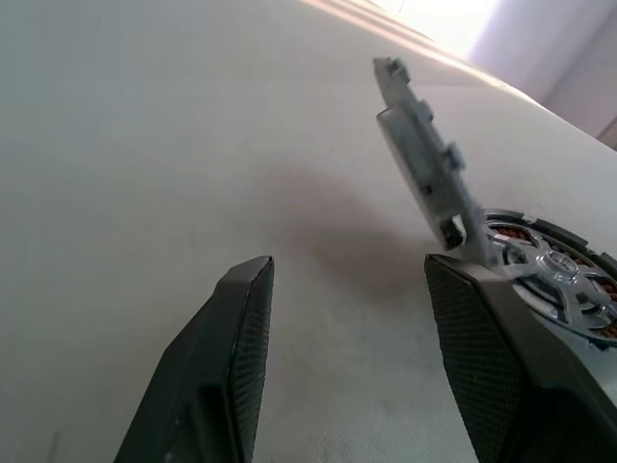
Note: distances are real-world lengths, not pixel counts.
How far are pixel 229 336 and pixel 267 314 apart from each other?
0.03 metres

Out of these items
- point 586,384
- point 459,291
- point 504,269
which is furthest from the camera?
point 504,269

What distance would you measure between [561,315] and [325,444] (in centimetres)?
12.5

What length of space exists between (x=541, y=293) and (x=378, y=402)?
99mm

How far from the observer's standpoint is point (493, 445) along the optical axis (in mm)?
66

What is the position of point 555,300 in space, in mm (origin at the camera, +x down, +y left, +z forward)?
(31, -115, 176)

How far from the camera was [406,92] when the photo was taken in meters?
0.14

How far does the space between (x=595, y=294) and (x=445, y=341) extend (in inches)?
5.59

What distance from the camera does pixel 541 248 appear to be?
199 millimetres

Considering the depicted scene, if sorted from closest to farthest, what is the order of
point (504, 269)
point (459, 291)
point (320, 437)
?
point (459, 291) → point (320, 437) → point (504, 269)

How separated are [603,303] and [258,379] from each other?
182 mm

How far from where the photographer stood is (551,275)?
0.601ft

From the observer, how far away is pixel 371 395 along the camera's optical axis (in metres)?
0.14

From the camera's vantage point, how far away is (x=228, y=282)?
7.8 cm

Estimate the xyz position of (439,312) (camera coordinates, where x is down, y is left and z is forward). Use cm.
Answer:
(2.0, -3.2, 9.5)

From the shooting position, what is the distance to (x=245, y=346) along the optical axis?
0.224ft

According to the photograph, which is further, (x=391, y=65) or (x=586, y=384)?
(x=391, y=65)

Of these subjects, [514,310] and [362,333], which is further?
[362,333]

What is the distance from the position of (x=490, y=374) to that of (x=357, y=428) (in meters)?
0.07

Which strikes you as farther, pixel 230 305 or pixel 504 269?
pixel 504 269

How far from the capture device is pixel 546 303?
0.572 feet

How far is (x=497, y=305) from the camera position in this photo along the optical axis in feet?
0.23

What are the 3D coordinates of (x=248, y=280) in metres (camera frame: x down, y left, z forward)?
(0.010, 0.013, 0.079)
